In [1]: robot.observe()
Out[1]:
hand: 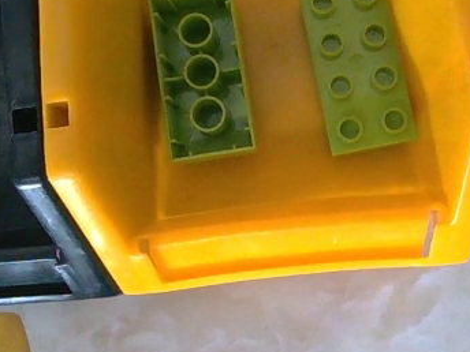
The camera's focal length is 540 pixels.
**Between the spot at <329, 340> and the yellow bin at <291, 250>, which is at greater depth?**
the spot at <329, 340>

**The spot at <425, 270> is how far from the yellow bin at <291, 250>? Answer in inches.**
2.5 in

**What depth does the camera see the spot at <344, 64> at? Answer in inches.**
7.6 in

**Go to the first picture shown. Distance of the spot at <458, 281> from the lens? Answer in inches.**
8.1 in

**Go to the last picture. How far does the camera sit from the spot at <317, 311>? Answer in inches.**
8.4 in

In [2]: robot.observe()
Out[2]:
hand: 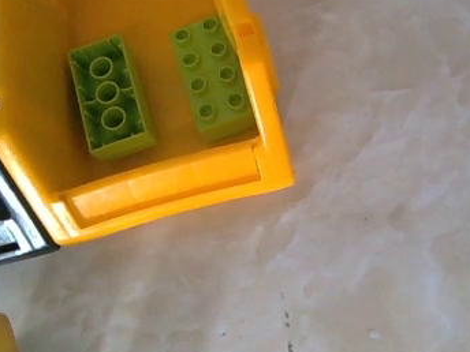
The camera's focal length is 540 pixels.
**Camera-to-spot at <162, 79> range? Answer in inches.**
12.3 in

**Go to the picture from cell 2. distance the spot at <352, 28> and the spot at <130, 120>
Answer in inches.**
5.3 in

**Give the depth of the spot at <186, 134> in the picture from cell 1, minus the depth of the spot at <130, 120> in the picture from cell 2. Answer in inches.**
-3.6 in

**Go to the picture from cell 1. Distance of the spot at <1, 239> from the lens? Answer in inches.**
9.1 in

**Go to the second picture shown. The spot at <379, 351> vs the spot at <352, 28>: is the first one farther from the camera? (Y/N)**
N

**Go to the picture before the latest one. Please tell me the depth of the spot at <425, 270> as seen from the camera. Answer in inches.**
8.2 in

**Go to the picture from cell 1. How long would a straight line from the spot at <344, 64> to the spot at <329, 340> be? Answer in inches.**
4.2 in

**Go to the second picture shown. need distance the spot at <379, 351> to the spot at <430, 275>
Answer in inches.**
1.7 in

